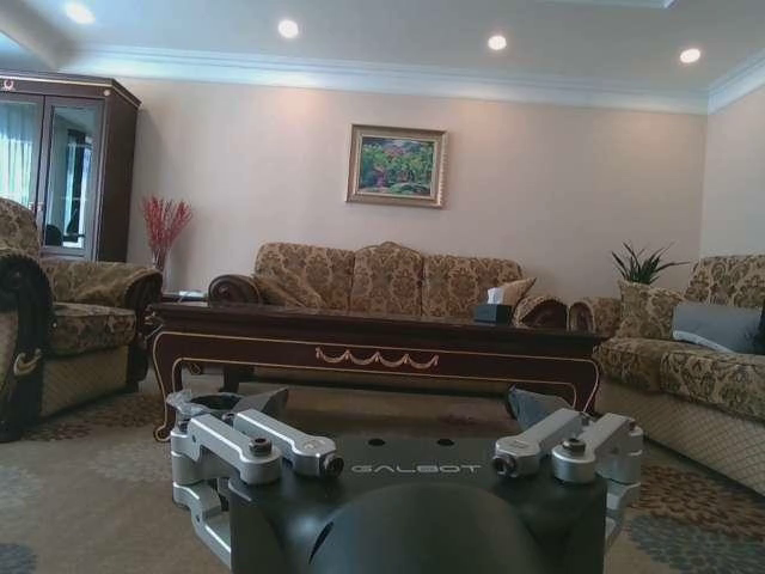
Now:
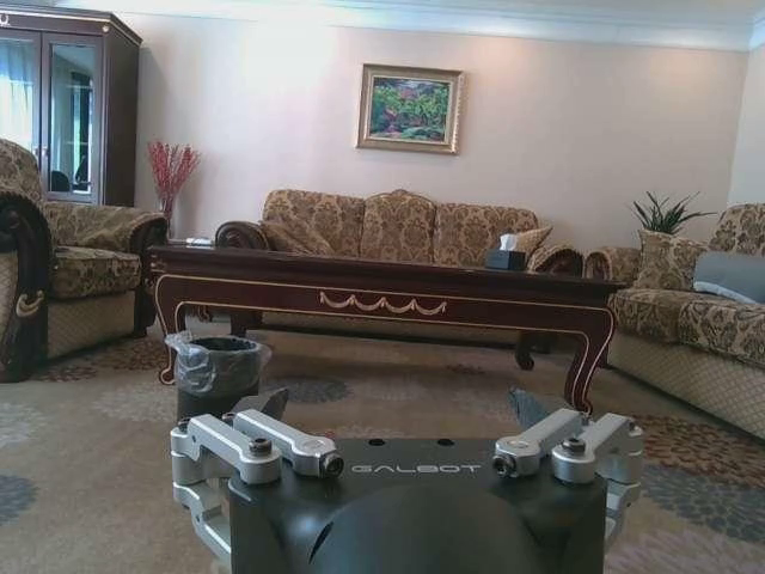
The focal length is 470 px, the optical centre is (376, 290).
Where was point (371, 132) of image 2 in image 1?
[360, 187]
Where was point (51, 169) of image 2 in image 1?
[46, 223]
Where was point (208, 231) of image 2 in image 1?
[201, 284]
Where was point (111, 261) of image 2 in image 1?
[108, 317]
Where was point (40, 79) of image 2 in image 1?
[40, 139]
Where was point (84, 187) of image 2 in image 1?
[74, 238]
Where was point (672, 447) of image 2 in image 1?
[662, 497]
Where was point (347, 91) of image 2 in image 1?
[336, 149]
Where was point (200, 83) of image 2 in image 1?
[195, 141]
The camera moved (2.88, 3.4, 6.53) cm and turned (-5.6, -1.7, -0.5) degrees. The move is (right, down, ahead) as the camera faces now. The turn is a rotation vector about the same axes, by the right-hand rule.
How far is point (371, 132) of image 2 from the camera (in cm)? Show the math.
In image 1: (360, 187)
Lens distortion: small
With the camera's turn undone = (360, 187) rotated by (5.6, 1.7, 0.5) degrees = (375, 138)
Disparity in y = 138 − 132 = 6 px, too small to triangulate
Depth ≈ 371.1 cm
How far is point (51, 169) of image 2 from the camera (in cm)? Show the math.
In image 1: (46, 223)
Lens distortion: small
With the camera's turn undone = (46, 223) rotated by (5.6, 1.7, 0.5) degrees = (61, 174)
Disparity in x = 61 − 51 = 10 px
Pixels from centre = 61 − 376 = -315 px
Depth = (focal length × move right − pixels from centre × move ahead) ÷ disparity = (470 × 2.88 − (-315) × 6.53) ÷ 10 = (1353.6 − (-2056.95)) ÷ 10 = 3410.55 ÷ 10 = 341.1 cm
